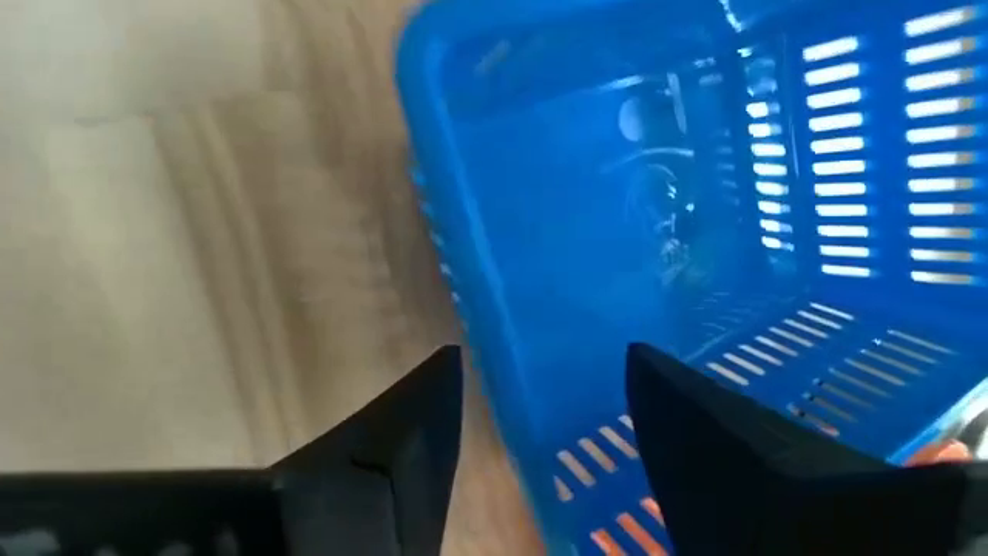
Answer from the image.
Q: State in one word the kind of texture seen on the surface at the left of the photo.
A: Woodgrain
Q: Could you estimate how far the blue basket @ column 680, row 232 is from the fingertips of the gripper in inches? Roughly is fine.
A: about 3 inches
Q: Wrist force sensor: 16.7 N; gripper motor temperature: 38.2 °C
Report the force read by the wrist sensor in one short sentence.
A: The wrist force sensor reads 16.7 N.
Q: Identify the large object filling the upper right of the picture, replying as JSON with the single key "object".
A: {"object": "blue plastic basket"}
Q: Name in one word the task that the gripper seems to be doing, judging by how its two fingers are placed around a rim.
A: Grasping
